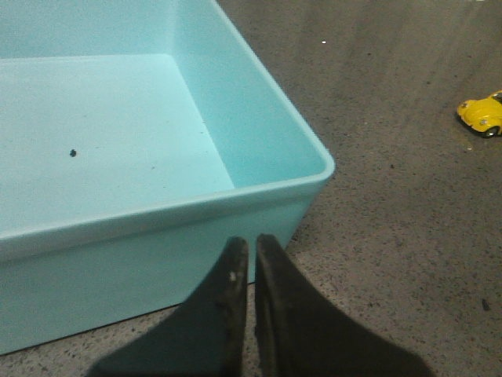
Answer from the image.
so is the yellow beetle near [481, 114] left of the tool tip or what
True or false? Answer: false
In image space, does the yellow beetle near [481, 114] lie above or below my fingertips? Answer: above
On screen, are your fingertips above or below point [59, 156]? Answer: below
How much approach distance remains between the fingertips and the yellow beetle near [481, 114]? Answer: approximately 31.4 cm
